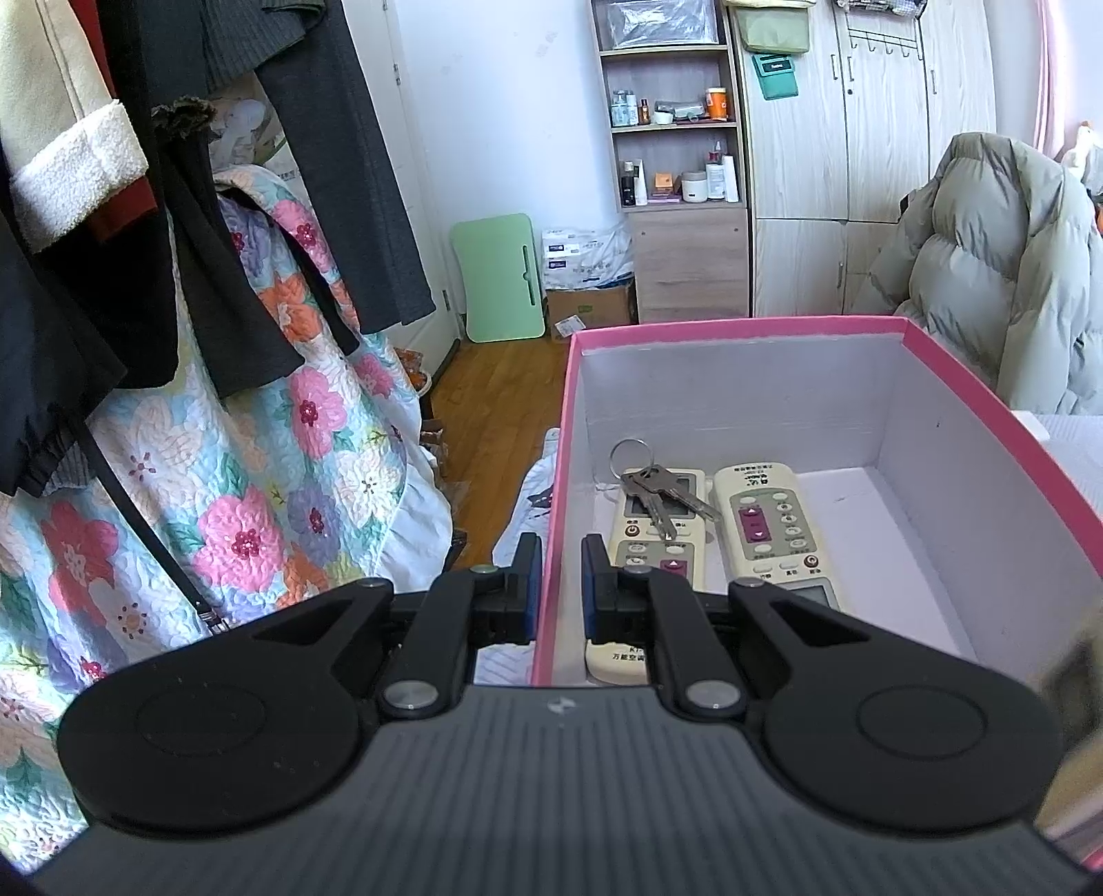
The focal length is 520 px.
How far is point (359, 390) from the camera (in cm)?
95.8
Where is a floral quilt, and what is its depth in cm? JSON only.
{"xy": [212, 471], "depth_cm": 55.3}
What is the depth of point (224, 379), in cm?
65.7
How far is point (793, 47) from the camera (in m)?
1.215
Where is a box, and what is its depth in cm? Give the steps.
Pixel: (599, 309)
Opposite edges: (547, 316), (632, 308)
Size in the image = sqrt((632 - 547)^2 + (316 - 308)^2) = 85 px
Actual size: about 37.1 cm
Depth = focal length * actual size / size in the image = 520 * 37.1 / 85 = 227.0 cm
